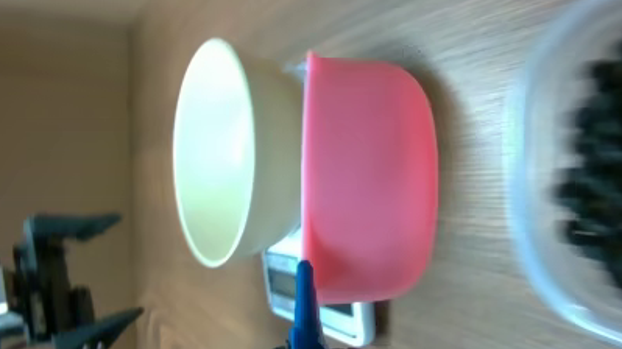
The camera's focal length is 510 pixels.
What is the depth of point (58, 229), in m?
0.48
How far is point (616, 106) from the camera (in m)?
0.18
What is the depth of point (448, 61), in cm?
31.2
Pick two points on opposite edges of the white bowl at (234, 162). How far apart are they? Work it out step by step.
Real size ≈ 13.9 cm
Edges: (235, 258), (239, 51)
Size in the image = sqrt((239 - 235)^2 + (258 - 51)^2) = 207 px
